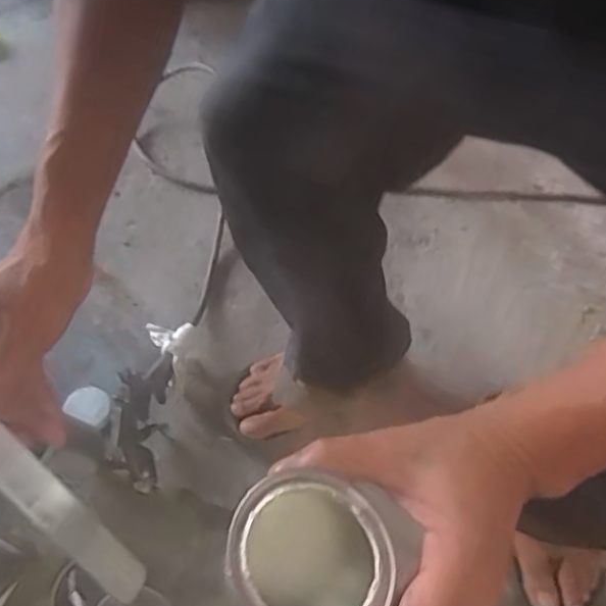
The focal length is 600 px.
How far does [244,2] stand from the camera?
126.0cm

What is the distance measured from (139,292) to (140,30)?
58.8cm

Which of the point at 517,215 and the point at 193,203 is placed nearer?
the point at 193,203

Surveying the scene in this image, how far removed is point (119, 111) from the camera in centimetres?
37.9

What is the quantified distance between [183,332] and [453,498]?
584mm

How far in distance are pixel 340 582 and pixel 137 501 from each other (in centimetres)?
43.0

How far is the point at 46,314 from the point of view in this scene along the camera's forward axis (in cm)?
34.6

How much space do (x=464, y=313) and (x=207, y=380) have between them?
426 mm

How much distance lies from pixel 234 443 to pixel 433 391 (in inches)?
11.89

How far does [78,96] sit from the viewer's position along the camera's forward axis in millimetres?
360

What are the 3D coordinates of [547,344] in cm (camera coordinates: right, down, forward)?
(36.5, 5.7, 97.4)

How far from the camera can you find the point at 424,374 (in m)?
0.919

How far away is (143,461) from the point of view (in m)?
0.690

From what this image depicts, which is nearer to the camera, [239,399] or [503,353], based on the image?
[239,399]

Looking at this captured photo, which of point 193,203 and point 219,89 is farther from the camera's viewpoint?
point 193,203

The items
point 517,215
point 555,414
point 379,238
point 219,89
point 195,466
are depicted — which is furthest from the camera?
point 517,215

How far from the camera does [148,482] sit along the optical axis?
69.6 centimetres

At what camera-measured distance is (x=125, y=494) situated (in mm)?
682

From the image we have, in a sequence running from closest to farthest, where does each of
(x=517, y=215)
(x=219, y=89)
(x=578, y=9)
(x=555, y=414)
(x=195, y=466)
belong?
(x=555, y=414)
(x=578, y=9)
(x=219, y=89)
(x=195, y=466)
(x=517, y=215)

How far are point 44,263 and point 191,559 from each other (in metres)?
0.458

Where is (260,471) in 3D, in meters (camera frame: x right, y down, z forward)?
(-0.057, 0.209, 0.783)

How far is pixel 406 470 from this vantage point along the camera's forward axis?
1.022ft

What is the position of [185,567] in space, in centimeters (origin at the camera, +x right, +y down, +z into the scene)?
(-13.2, 28.4, 67.9)
